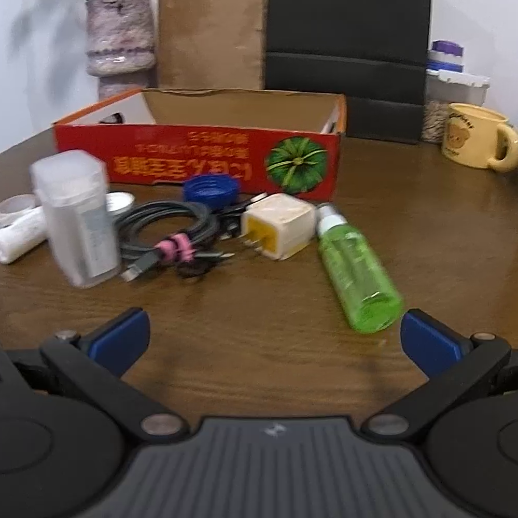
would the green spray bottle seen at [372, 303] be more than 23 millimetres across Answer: Yes.
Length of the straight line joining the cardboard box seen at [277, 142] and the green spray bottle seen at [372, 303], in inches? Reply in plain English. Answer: The cardboard box seen at [277, 142] and the green spray bottle seen at [372, 303] are 7.9 inches apart.
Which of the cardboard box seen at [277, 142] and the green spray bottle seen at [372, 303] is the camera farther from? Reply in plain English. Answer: Out of the cardboard box seen at [277, 142] and the green spray bottle seen at [372, 303], the one further from the camera is the cardboard box.
